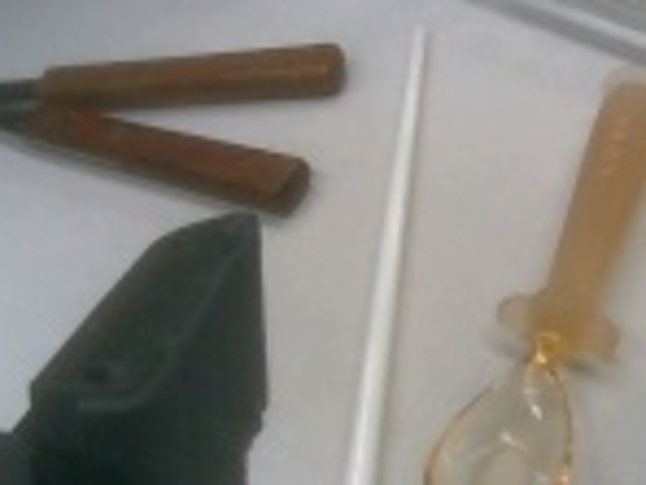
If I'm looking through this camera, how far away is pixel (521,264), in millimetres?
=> I'd estimate 229 mm.
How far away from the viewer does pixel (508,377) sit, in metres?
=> Around 0.20 m.
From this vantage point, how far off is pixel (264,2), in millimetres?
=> Roughly 329 mm.
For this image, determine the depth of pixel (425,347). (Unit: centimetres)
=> Roughly 22 cm from the viewpoint.
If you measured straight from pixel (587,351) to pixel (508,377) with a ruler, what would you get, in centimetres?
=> Somewhere around 2 cm.
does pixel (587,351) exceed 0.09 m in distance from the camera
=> yes
